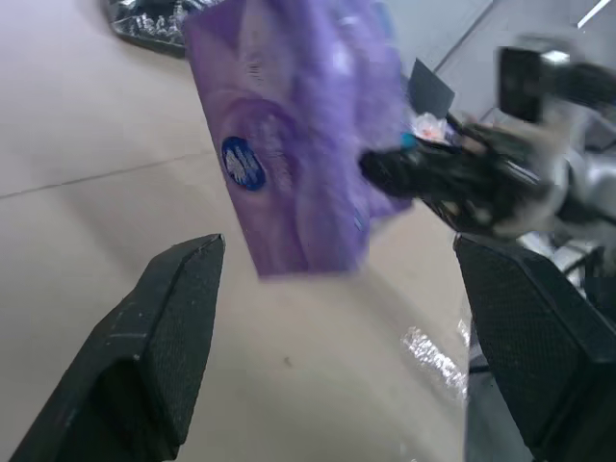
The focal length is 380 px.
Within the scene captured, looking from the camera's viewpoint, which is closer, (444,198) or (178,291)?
(178,291)

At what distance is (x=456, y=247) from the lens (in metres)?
0.105

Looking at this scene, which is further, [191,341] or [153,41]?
[153,41]

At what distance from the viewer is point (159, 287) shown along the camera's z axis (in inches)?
2.70

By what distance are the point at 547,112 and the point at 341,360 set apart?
0.682 ft

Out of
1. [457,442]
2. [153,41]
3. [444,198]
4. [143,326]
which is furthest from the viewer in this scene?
[153,41]

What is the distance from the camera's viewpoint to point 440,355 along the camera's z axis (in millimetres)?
362

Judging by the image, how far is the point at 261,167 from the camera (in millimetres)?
189

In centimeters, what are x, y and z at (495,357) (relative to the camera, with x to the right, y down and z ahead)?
(4.0, 2.7, 8.0)

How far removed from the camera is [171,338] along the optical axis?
65mm

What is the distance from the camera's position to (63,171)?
0.248m

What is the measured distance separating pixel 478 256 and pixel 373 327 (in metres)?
0.253

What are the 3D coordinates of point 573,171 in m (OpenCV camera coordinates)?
(0.152, -0.035, 0.215)

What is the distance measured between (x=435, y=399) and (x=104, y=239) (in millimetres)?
278

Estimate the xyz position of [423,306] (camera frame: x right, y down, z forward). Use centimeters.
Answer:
(12.5, 8.1, 41.1)

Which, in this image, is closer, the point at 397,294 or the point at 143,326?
the point at 143,326

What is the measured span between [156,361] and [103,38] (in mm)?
475

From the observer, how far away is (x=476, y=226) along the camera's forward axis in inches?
8.62

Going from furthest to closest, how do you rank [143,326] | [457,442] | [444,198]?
[457,442] > [444,198] > [143,326]

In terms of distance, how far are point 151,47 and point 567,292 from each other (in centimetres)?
51.5

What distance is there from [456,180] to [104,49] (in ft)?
1.303

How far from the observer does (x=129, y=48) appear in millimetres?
437

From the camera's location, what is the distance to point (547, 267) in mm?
74
